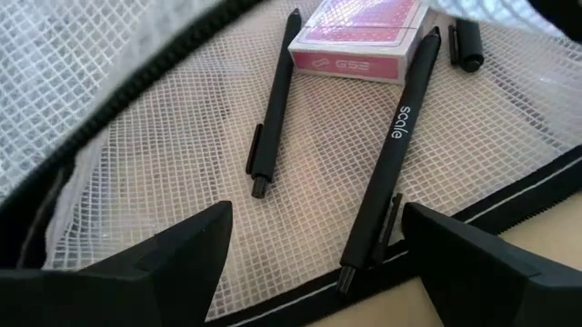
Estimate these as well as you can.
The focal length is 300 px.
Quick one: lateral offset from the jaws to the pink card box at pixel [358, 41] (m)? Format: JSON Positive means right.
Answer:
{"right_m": 0.020}
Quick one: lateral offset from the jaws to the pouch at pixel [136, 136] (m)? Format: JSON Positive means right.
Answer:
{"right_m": -0.102}
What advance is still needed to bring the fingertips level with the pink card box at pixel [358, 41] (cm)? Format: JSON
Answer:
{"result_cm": 5.4}
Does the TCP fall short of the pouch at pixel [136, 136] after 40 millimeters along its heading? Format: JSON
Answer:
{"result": true}
